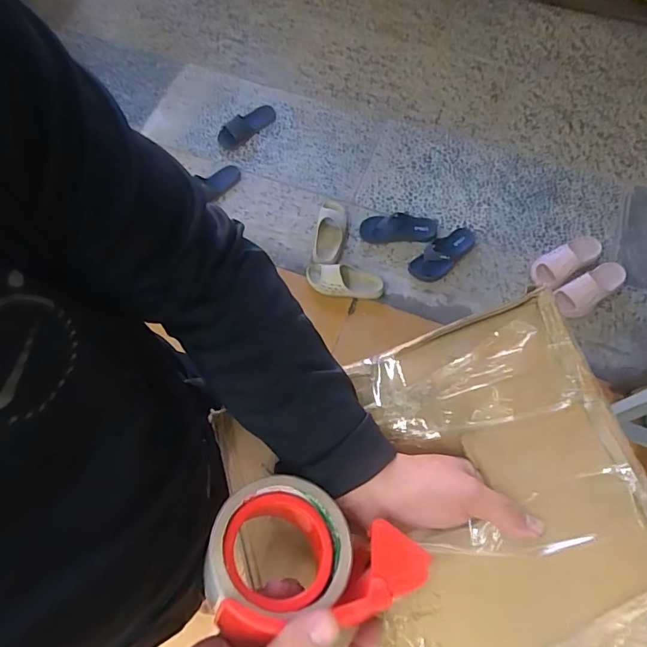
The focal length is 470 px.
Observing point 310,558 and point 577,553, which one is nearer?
point 577,553

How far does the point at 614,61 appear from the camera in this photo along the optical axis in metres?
1.895

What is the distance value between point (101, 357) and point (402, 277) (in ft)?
4.117

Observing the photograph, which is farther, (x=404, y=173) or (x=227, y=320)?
(x=404, y=173)

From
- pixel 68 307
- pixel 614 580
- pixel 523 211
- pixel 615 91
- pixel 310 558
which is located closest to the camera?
pixel 68 307

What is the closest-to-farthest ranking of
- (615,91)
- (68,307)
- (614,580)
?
1. (68,307)
2. (614,580)
3. (615,91)

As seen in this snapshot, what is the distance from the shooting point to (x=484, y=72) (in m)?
1.797

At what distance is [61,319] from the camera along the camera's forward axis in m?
0.218

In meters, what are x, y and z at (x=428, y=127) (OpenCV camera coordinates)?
(0.367, -0.686, 1.658)

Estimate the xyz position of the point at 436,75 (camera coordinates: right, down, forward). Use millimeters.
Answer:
(412, -907, 1726)

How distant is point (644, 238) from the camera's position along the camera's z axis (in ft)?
4.985

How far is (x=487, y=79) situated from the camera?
1.726 metres

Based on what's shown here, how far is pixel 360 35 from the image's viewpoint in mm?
1722

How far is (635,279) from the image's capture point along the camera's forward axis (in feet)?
4.782

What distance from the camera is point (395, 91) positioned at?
168.2 centimetres

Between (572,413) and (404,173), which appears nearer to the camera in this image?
(572,413)

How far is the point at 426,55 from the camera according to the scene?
69.25 inches

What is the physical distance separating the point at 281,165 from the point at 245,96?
0.295 meters

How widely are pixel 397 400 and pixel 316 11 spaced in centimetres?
178.1

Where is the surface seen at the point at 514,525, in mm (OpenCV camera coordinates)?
(134, 141, 330)

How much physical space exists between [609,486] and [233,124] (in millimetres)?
1561

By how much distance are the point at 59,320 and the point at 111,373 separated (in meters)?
0.060

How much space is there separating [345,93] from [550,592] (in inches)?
66.06
